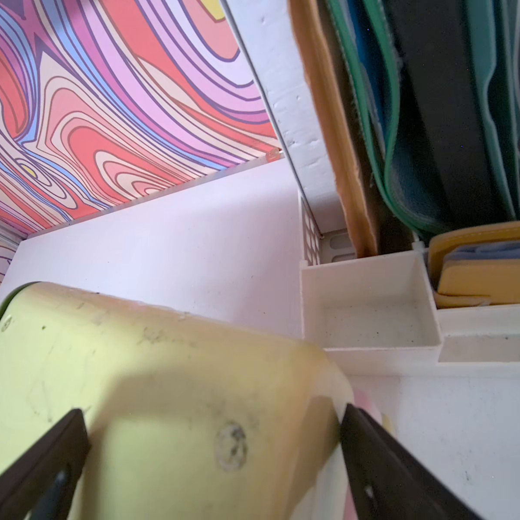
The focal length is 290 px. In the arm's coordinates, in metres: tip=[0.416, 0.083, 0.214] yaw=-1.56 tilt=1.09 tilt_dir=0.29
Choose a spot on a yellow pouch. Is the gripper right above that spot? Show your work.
Yellow pouch: at (468, 282)
Going straight down, the gripper lands at: (221, 426)
Gap right in the image ≈ 0.111 m
Gap up in the image ≈ 0.077 m
Image right, in the arm's axes = (cos(yaw), sin(yaw)) = (cos(-1.56), sin(-1.56)) = (0.011, -1.000)
Image up, in the arm's axes = (-sin(yaw), cos(yaw)) = (1.000, 0.011)
Move = gap right × image right + gap up × image up = 0.111 × (0.011, -1.000) + 0.077 × (1.000, 0.011) = (0.078, -0.110) m
Goal = tip + move = (0.416, 0.083) + (0.078, -0.110) = (0.494, -0.027) m
Distance to move = √(0.078² + (-0.110)²) = 0.135 m
Lined up (within 0.02 m)? 0.135 ≥ 0.02, so no
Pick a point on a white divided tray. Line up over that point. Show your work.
White divided tray: at (347, 293)
Going straight down, the gripper lands at: (221, 426)
Gap right in the image ≈ 0.040 m
Gap up in the image ≈ 0.109 m
Image right, in the arm's axes = (cos(yaw), sin(yaw)) = (cos(-1.56), sin(-1.56)) = (0.011, -1.000)
Image up, in the arm's axes = (-sin(yaw), cos(yaw)) = (1.000, 0.011)
Move = gap right × image right + gap up × image up = 0.040 × (0.011, -1.000) + 0.109 × (1.000, 0.011) = (0.109, -0.039) m
Goal = tip + move = (0.416, 0.083) + (0.109, -0.039) = (0.525, 0.044) m
Distance to move = √(0.109² + (-0.039)²) = 0.116 m
Lined up already (within 0.02 m)? 0.116 ≥ 0.02, so no
